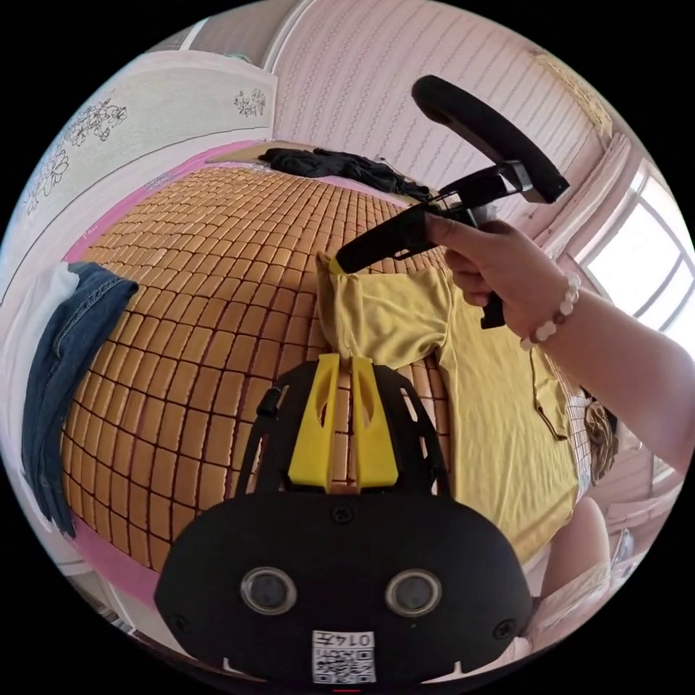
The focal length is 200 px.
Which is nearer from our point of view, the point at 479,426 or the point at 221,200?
the point at 479,426

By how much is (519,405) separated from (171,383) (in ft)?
1.615

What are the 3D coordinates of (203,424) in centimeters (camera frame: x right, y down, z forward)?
(-13.1, 6.2, 14.6)

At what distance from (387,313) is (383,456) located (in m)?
0.233

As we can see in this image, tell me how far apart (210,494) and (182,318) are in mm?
185

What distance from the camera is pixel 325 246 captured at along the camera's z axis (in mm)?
325

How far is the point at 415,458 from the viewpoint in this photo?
6.6cm

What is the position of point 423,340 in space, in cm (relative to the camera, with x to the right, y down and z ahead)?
(9.8, -1.9, 26.1)

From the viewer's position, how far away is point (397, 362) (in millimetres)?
234

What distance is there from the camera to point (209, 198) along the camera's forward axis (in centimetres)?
31.6

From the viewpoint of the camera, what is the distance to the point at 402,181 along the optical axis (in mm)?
724

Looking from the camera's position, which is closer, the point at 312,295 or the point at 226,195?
the point at 312,295

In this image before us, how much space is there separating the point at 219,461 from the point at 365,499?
0.153m

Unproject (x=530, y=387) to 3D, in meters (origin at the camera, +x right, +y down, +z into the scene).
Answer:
(0.373, 0.069, 0.321)

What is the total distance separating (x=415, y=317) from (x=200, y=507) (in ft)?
1.103

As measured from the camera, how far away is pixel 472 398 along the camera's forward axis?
246 mm

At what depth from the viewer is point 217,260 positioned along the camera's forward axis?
0.777 ft

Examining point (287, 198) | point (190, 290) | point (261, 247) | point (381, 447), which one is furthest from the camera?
point (287, 198)

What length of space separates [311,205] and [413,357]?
422mm

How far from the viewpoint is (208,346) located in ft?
0.591

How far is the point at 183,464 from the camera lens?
0.403 ft

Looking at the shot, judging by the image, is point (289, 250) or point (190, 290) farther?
point (289, 250)

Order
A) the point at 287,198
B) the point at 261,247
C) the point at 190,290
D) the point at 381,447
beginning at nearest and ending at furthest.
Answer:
the point at 381,447
the point at 190,290
the point at 261,247
the point at 287,198
